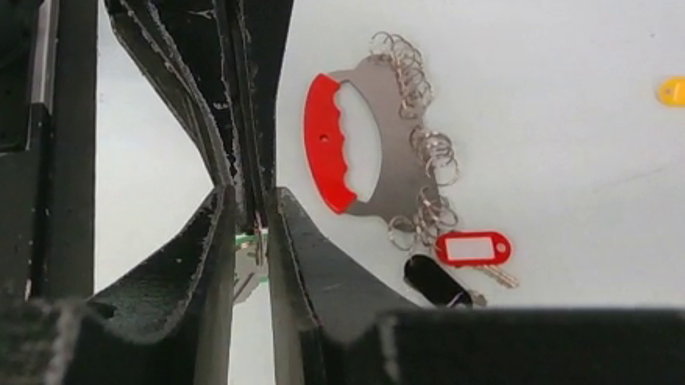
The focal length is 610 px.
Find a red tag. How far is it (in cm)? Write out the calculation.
Location: (482, 247)
Edges: (436, 248), (511, 248)
Apparent size = 511 - 436 = 75 px
True size: about 4.9 cm
Distance from the camera = focal length * true size / apparent size = 610 * 4.9 / 75 = 39.9 cm
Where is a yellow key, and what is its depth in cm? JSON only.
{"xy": [682, 91], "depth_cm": 44.6}
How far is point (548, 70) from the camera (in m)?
0.474
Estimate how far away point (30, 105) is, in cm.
46.7
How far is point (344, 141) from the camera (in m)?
0.447
